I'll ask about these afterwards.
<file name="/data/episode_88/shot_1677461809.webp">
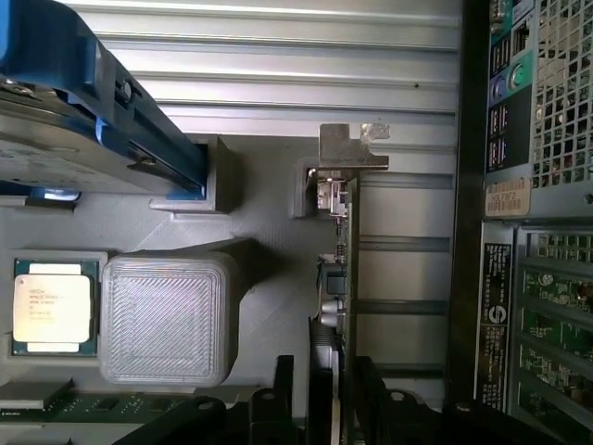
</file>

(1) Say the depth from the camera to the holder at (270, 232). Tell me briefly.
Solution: 21.5 cm from the camera.
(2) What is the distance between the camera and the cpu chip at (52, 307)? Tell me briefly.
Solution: Approximately 19.7 cm.
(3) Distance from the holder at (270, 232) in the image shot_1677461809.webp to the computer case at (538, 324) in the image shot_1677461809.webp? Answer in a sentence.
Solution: It's about 15.7 cm.
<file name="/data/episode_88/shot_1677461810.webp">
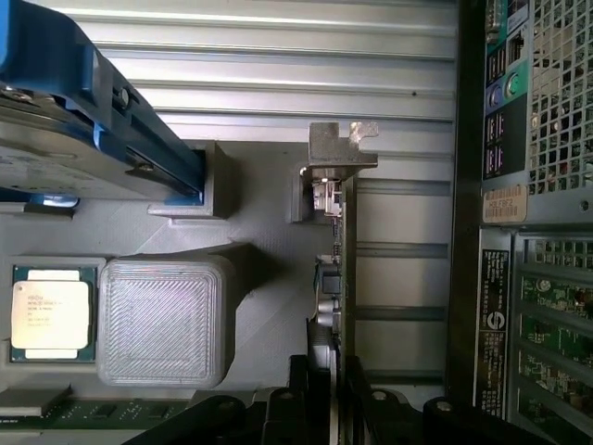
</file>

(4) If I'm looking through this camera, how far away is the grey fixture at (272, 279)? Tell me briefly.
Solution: About 21.5 cm from the camera.
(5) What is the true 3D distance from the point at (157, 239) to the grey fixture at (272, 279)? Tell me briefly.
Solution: Somewhere around 7.2 cm.
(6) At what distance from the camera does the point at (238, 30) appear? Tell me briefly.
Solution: Maybe 22.4 cm.
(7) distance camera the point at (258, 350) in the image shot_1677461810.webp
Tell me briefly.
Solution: 21.4 cm, roughly.
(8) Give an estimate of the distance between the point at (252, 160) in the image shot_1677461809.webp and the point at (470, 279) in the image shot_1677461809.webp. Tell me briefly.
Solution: 14.3 cm or so.
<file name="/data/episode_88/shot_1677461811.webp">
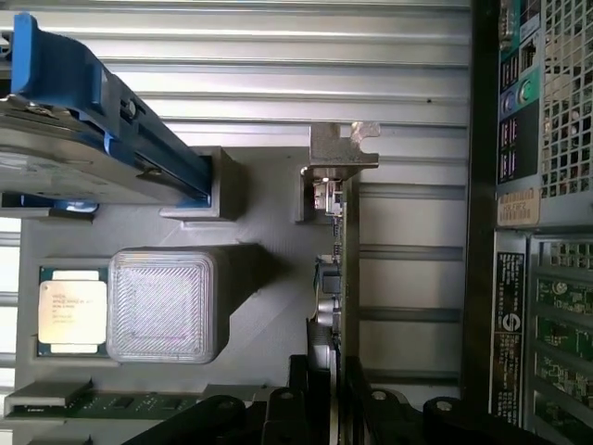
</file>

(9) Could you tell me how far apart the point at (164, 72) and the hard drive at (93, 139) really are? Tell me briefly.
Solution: Best guess: 16.0 cm.
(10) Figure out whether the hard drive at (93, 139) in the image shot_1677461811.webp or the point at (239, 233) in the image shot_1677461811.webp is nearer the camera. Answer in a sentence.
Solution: That's the hard drive at (93, 139) in the image shot_1677461811.webp.
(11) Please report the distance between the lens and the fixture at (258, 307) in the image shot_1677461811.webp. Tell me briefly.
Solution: Roughly 22.1 cm.
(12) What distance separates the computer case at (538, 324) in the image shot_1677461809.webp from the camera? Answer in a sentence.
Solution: That's 19.7 cm.
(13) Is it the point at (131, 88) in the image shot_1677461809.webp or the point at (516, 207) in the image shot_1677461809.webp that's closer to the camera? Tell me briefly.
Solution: The point at (131, 88) in the image shot_1677461809.webp, I think.
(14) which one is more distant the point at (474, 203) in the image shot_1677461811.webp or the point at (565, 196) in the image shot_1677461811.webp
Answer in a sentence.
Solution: I'd go with the point at (474, 203) in the image shot_1677461811.webp.
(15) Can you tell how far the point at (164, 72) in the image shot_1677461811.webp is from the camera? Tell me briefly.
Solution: Close to 23.4 cm.
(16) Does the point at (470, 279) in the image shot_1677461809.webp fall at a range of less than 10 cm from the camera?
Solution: no
